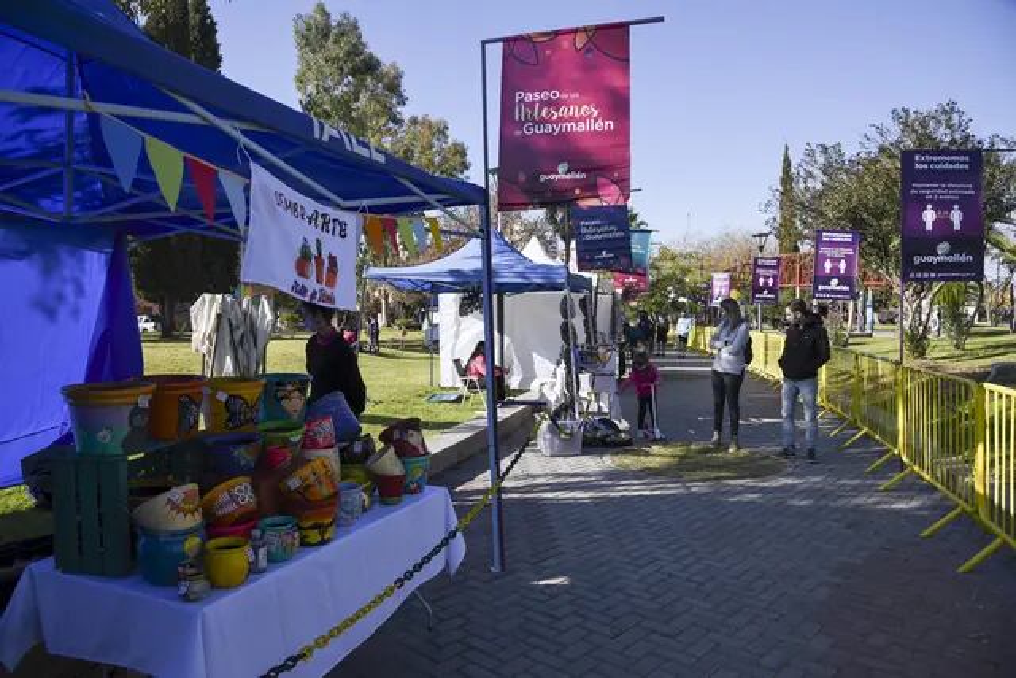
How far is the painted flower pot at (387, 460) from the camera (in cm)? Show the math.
Opposite edges: (366, 464), (403, 464)
Real size ≈ 19.0 cm
Size in the image = 403 - 366 = 37 px
Focal length ≈ 730 px
Depth = focal length * real size / size in the image = 730 * 19.0 / 37 = 374.9 cm
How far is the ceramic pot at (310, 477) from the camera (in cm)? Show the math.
Opposite edges: (283, 483), (338, 483)
Real size ≈ 22.5 cm
Size in the image = 338 - 283 = 55 px
Depth = focal length * real size / size in the image = 730 * 22.5 / 55 = 298.6 cm
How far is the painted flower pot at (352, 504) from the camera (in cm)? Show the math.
Opposite edges: (351, 481), (349, 525)
Real size ≈ 19.8 cm
Size in the image = sqrt((351 - 349)^2 + (525 - 481)^2) = 44 px
Depth = focal length * real size / size in the image = 730 * 19.8 / 44 = 328.5 cm
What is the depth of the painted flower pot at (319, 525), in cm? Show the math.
Opposite edges: (318, 502), (317, 545)
Real size ≈ 17.6 cm
Size in the image = sqrt((318 - 317)^2 + (545 - 502)^2) = 43 px
Depth = focal length * real size / size in the image = 730 * 17.6 / 43 = 298.8 cm
